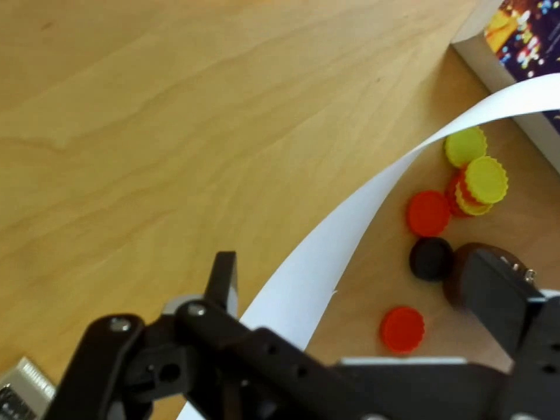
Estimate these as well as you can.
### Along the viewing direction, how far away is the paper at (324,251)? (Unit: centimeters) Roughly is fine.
Roughly 25 cm

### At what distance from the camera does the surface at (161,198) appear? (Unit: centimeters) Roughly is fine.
Roughly 24 cm

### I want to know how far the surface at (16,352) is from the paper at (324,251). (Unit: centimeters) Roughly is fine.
Roughly 17 cm

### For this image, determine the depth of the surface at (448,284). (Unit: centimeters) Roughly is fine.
Roughly 30 cm

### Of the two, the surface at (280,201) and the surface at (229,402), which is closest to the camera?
The surface at (229,402)

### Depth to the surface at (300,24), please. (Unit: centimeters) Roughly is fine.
Roughly 25 cm

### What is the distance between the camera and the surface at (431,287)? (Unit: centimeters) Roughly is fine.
Roughly 30 cm

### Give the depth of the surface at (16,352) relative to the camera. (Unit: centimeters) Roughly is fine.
Roughly 22 cm

